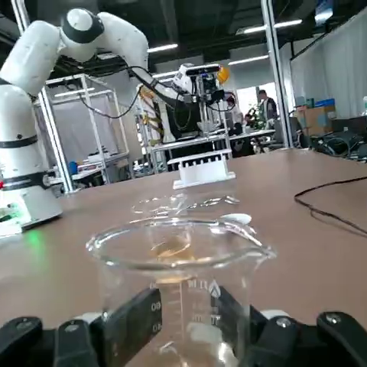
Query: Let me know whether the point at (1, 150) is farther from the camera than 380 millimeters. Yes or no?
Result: Yes
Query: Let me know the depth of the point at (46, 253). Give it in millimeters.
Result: The camera is 620 millimeters from the point at (46, 253).
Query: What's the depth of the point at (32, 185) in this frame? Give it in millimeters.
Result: It's roughly 891 millimeters from the lens.
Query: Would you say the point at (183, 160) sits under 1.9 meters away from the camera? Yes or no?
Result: Yes
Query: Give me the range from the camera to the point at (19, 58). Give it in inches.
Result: Roughly 32.8 inches.
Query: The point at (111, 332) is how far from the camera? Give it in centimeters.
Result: It's roughly 12.3 centimeters from the lens.
